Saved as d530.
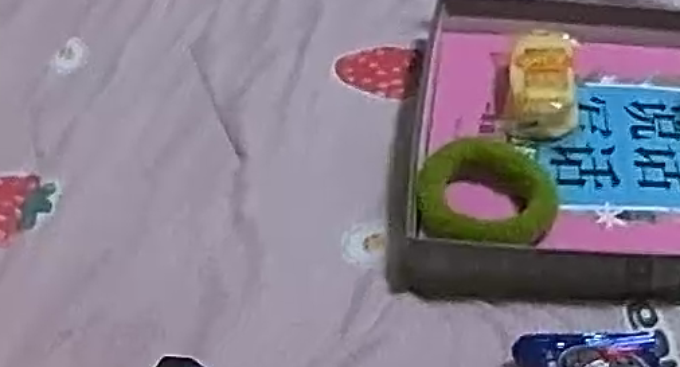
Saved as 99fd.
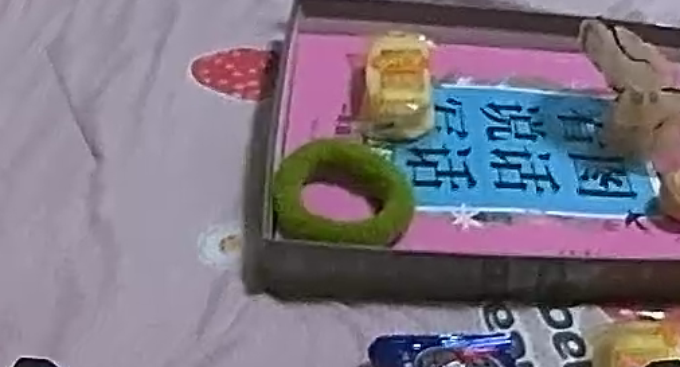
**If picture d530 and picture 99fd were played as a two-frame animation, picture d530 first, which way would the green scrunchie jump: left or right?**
left

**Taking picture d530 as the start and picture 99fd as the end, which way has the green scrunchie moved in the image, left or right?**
left

